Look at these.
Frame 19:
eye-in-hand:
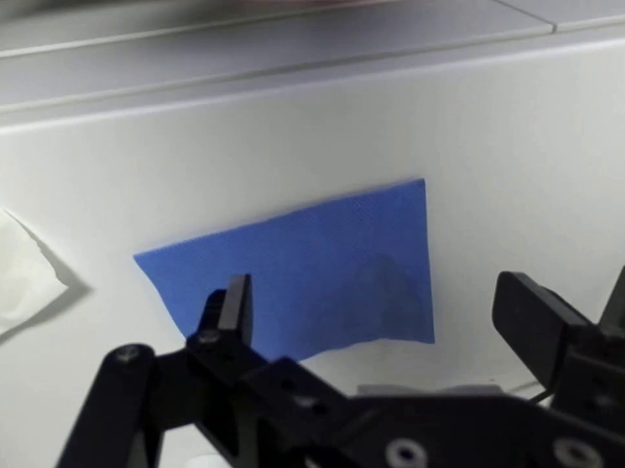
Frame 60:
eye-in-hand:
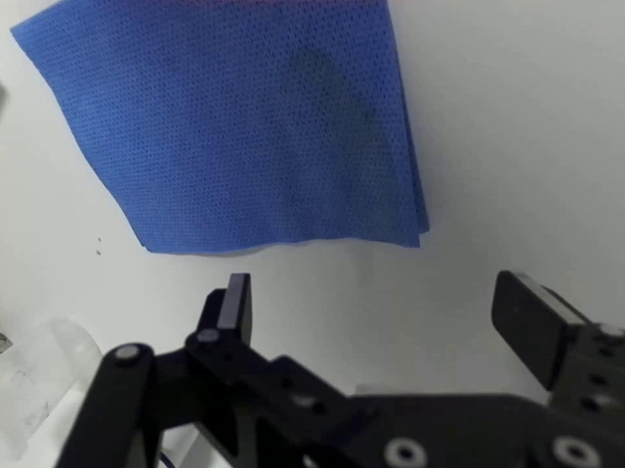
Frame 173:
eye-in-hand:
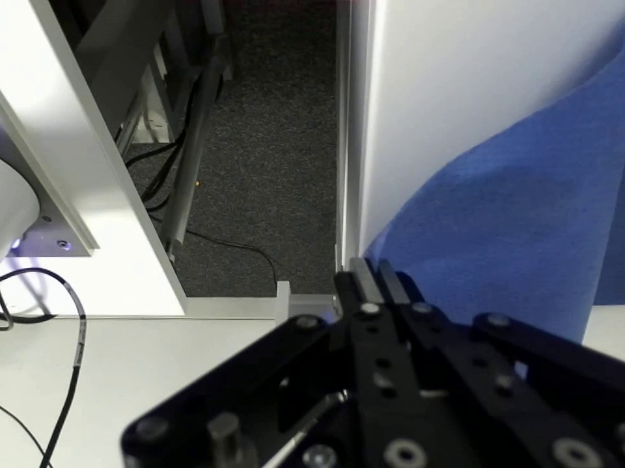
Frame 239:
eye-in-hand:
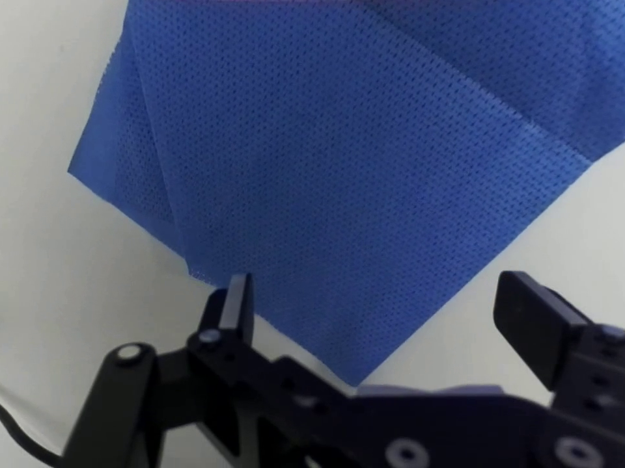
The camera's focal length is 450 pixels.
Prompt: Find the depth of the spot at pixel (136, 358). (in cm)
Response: roughly 10 cm

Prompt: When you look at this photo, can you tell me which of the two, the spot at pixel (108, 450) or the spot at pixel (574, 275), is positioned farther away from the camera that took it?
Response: the spot at pixel (574, 275)

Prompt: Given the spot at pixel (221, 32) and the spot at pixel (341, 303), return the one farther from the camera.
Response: the spot at pixel (341, 303)

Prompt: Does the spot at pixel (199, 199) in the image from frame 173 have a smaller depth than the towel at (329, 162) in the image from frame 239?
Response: no

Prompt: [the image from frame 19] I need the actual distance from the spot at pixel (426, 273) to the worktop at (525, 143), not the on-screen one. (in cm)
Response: roughly 14 cm

